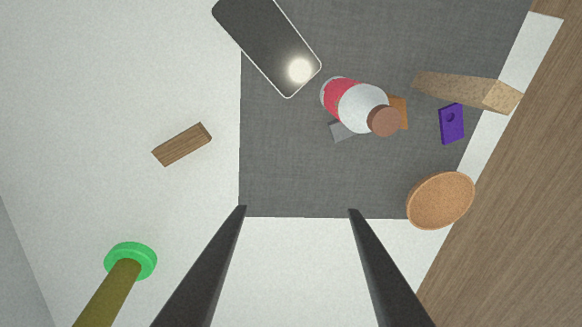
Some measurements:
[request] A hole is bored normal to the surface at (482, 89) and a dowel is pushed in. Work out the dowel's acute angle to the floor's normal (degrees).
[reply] 90
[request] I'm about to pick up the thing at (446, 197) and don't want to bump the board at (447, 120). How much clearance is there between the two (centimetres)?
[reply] 4.7
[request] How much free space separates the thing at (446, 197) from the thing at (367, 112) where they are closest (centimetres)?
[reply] 19.2
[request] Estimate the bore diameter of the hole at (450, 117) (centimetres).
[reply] 1.7
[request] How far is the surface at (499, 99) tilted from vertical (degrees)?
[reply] 90
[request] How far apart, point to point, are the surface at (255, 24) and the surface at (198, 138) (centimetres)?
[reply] 18.6
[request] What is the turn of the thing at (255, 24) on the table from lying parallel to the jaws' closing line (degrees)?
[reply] 47
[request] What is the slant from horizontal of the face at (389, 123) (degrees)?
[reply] 0
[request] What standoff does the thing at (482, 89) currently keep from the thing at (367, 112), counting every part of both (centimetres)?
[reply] 9.6
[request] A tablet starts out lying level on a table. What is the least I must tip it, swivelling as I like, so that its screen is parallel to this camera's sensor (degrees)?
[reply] 26
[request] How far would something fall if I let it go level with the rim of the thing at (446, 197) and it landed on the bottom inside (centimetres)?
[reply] 4.3
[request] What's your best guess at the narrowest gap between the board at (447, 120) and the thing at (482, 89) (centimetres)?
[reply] 3.2
